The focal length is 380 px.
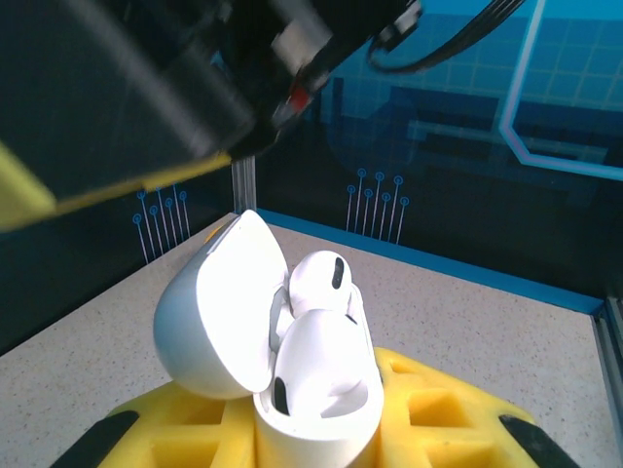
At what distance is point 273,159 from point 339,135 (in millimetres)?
170

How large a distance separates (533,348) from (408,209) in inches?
12.52

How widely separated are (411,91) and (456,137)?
10.9 cm

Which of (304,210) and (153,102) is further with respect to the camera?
(304,210)

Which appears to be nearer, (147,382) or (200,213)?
(147,382)

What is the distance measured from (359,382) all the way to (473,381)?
1.602 ft

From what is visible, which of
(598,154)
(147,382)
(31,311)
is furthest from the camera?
(598,154)

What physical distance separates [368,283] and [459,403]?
1.937 feet

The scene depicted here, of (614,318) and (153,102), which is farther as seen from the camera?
(614,318)

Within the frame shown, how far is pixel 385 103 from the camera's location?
2.183 feet

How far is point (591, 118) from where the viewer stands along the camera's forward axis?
54.2cm

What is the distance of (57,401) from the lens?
17.00 inches

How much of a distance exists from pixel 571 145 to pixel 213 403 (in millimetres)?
669

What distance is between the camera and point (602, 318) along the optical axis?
0.60 m

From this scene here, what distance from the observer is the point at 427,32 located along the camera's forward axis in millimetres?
588

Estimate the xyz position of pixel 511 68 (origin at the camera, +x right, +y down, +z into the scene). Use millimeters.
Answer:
(299, -246, 561)

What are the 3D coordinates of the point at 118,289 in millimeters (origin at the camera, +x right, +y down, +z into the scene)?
(-313, 90, 610)

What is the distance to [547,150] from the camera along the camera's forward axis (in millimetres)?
584

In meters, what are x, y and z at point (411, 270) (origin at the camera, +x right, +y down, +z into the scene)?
(0.180, 0.067, 0.684)

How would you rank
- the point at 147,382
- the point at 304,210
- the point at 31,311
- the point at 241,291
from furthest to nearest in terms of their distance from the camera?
the point at 304,210
the point at 31,311
the point at 147,382
the point at 241,291

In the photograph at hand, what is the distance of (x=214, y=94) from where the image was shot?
0.269 feet

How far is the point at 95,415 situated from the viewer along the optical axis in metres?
0.42

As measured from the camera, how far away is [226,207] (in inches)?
33.71
